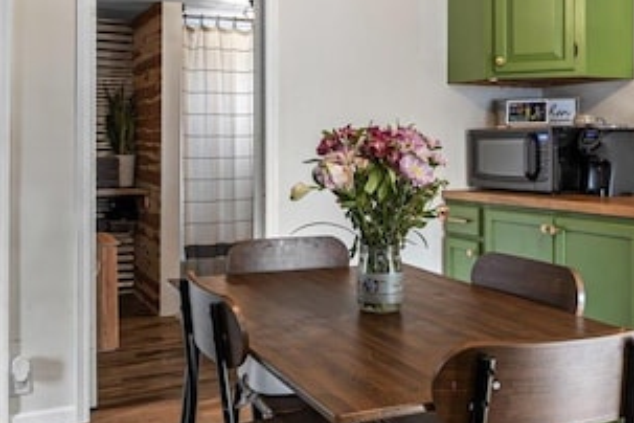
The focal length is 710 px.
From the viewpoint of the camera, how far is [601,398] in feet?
3.90

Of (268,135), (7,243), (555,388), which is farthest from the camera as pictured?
(268,135)

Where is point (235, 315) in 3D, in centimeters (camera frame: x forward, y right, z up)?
(140, -16, -20)

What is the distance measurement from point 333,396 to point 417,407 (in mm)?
131

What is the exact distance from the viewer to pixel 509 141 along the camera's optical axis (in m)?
3.35

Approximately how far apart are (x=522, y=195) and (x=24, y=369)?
2252 millimetres

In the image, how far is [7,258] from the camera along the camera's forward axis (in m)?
2.78

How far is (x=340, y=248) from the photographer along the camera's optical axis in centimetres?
238

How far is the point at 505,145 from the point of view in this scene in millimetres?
3380

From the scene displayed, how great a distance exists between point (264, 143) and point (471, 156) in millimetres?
1132

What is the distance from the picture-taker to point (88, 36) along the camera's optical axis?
2.86 meters

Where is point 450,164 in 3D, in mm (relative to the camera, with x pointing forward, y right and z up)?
(3697, 690, 251)

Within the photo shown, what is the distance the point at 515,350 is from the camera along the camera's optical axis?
1116 mm

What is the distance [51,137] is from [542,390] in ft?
7.50

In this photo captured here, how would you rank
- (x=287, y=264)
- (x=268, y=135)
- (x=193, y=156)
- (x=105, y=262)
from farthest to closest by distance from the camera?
(x=193, y=156), (x=105, y=262), (x=268, y=135), (x=287, y=264)

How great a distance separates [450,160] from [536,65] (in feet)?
2.18

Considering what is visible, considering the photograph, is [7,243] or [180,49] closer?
[7,243]

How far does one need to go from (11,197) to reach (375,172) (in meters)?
1.73

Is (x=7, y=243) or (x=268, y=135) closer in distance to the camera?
(x=7, y=243)

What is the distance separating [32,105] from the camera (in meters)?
2.78

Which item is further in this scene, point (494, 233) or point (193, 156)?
point (193, 156)

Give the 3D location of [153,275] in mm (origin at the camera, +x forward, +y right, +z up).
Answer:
(4897, -1138, -436)

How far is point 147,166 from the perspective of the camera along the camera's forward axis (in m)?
5.06
